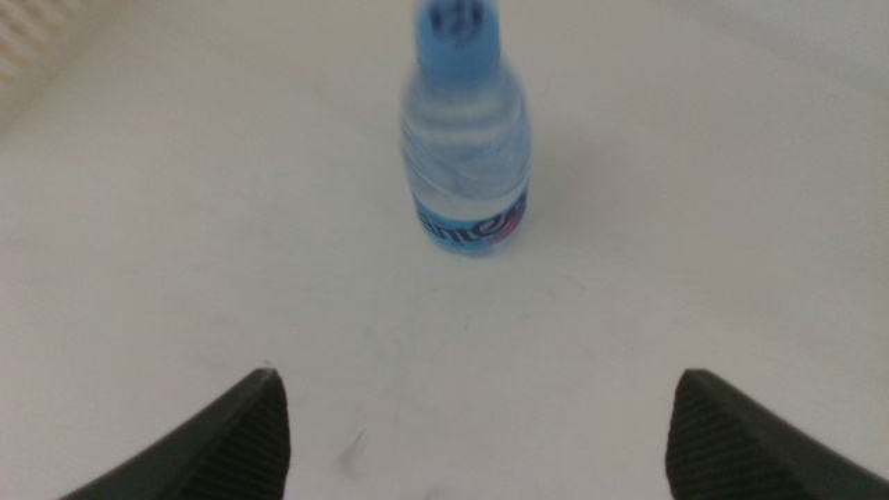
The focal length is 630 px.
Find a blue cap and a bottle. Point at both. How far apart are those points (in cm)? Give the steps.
Blue cap: pixel (459, 29), depth ≈ 22.9 cm
Bottle: pixel (464, 113), depth ≈ 25.8 cm
Gap across the image ≈ 2.4 cm
Depth gap = 25.8 − 22.9 = 2.9 cm
Straight-line distance = √(gap across the image² + depth gap²) = √(2.4² + 2.9²) = 3.8 cm
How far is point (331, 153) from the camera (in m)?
0.415
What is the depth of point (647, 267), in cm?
37.8
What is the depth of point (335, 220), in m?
0.396
